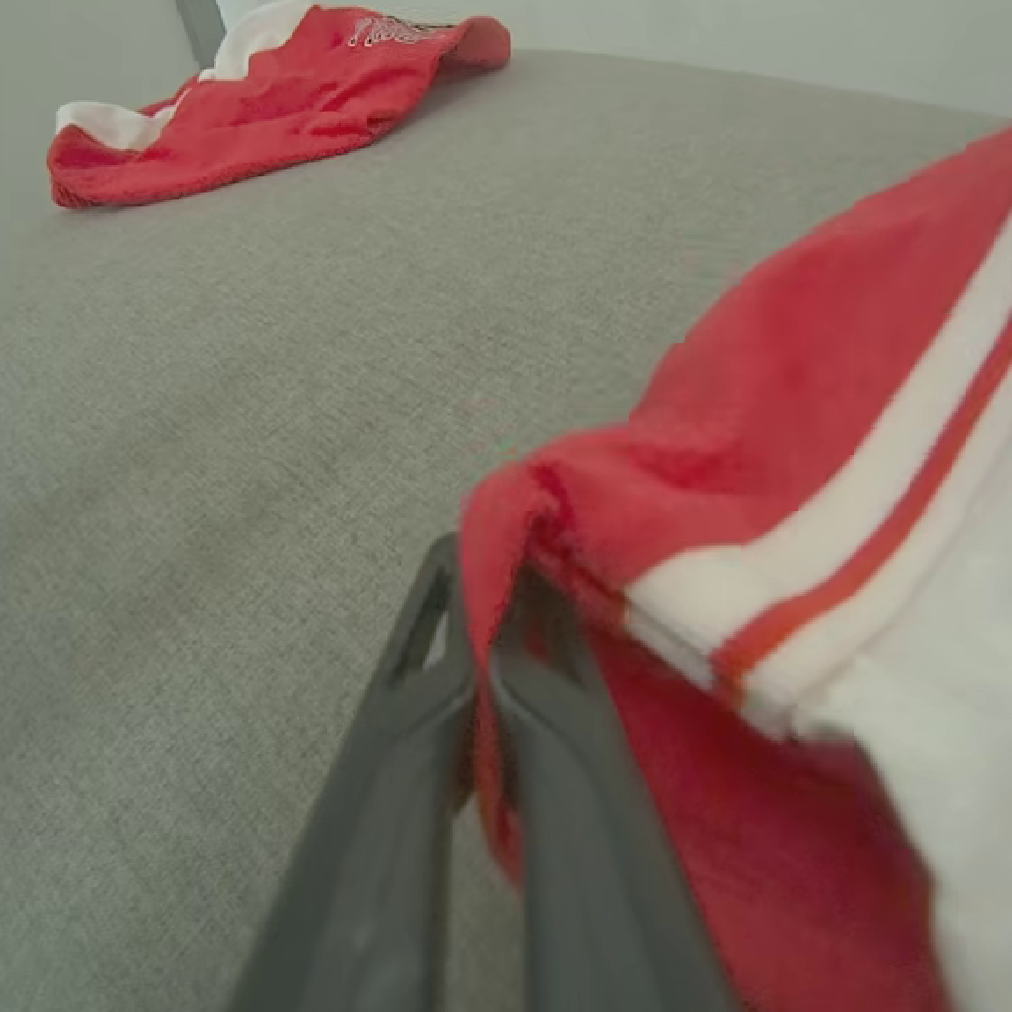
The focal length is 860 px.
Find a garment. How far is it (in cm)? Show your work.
Pixel: (325, 71)
Endpoints: (49, 148), (501, 24)
Span in the image = sqrt((501 - 49)^2 + (148 - 24)^2) = 469 px
Physical span: about 25.5 cm
Distance from the camera = focal length * physical span / span in the image = 860 * 25.5 / 469 = 46.8 cm
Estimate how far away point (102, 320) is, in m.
0.340
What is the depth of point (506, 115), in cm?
41.6
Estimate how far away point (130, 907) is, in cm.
16.8
